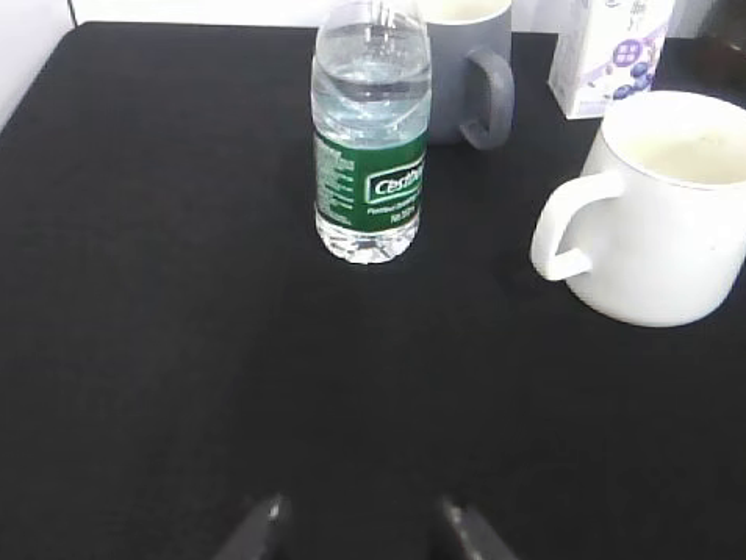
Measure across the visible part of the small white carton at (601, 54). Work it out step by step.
True span ≈ 6.6 cm
Edge pixels: (557, 43), (655, 68)
Span in the image = sqrt((655 - 557)^2 + (68 - 43)^2) = 101 px
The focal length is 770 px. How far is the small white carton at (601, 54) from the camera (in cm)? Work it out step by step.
Depth = focal length * true span / span in the image = 770 * 6.6 / 101 = 50.3 cm
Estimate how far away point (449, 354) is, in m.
0.379
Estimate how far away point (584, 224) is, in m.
0.384
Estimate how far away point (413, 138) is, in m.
0.378
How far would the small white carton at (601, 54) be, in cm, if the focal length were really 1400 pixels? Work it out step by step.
Depth = focal length * true span / span in the image = 1400 * 6.6 / 101 = 91.5 cm
